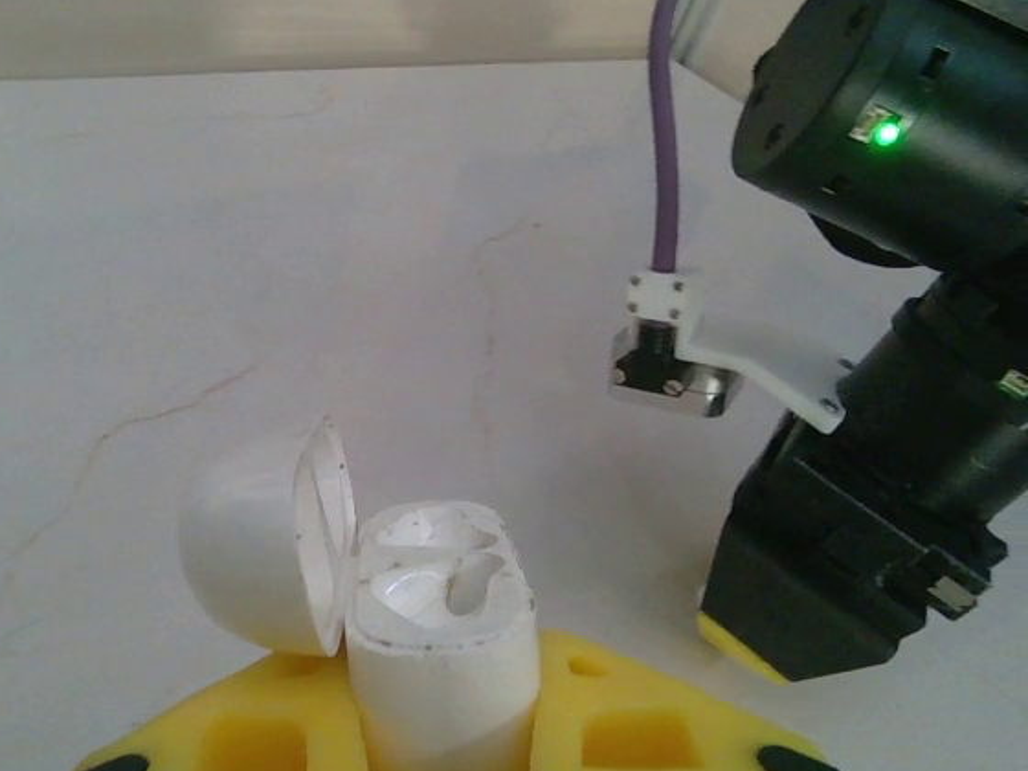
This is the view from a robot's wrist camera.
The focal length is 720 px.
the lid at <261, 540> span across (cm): 2.0
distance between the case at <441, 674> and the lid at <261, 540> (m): 0.021
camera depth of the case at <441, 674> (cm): 6.7
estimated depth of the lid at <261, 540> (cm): 6.8
